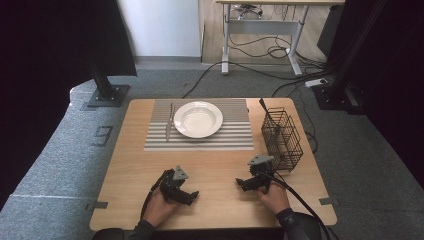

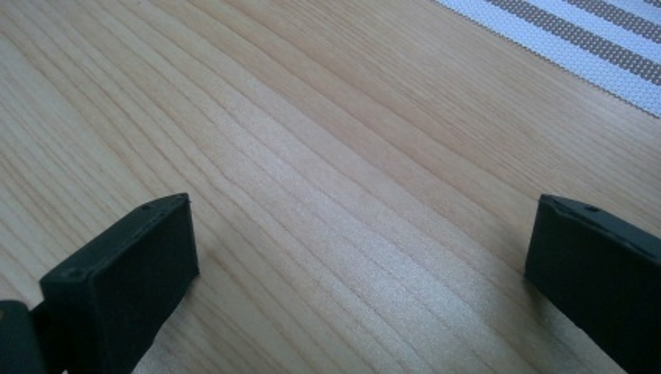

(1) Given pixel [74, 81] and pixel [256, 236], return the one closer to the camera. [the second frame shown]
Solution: Pixel [256, 236].
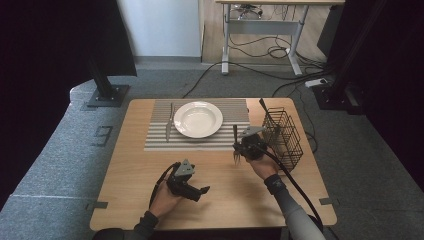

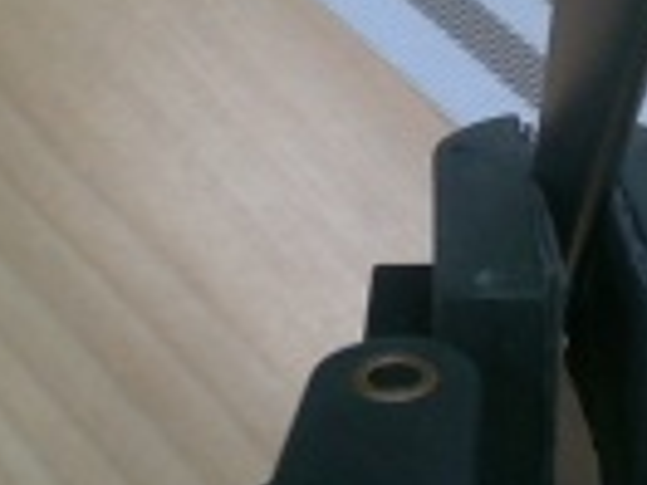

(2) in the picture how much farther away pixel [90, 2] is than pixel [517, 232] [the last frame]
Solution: About 15.3 cm.
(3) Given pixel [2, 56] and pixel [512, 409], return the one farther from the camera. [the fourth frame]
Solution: Pixel [2, 56].
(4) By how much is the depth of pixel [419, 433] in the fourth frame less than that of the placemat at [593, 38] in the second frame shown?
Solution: 7.1 cm.
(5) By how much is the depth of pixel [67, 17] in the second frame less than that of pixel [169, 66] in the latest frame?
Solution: 8.4 cm.
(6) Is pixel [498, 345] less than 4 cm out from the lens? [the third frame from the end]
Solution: Nope.
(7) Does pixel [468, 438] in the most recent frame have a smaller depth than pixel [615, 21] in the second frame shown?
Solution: Yep.
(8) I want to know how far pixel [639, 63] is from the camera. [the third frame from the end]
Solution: About 13.0 cm.
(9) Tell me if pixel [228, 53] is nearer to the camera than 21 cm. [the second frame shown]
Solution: Yep.
